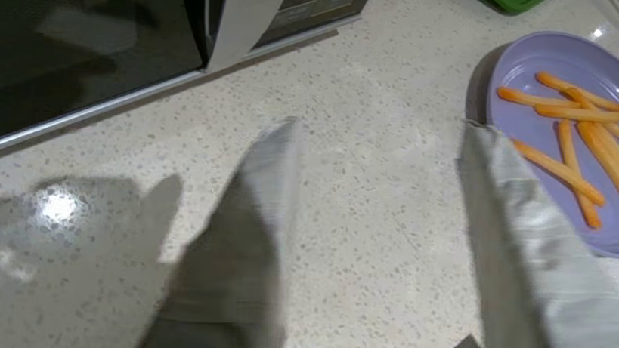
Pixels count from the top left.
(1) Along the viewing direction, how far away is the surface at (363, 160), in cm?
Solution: 33 cm
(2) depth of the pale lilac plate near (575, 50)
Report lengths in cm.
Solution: 40 cm
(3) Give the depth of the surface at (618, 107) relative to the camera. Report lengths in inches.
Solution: 16 in
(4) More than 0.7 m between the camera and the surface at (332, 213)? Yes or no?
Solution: no
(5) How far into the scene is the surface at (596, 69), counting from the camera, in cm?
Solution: 41 cm
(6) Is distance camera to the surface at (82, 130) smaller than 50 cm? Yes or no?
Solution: yes
